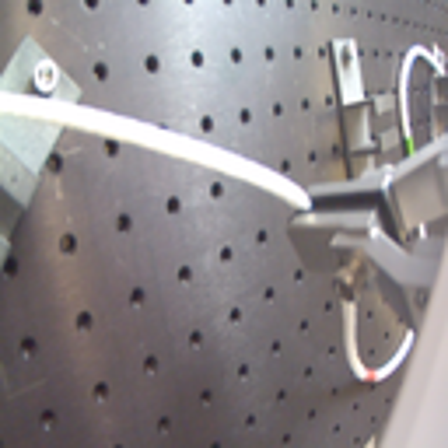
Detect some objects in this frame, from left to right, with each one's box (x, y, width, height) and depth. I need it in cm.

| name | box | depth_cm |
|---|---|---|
| metal bracket | [0, 38, 80, 228] | 12.2 |
| silver screw | [35, 60, 25, 38] | 12.5 |
| metal bracket | [329, 38, 70, 140] | 25.0 |

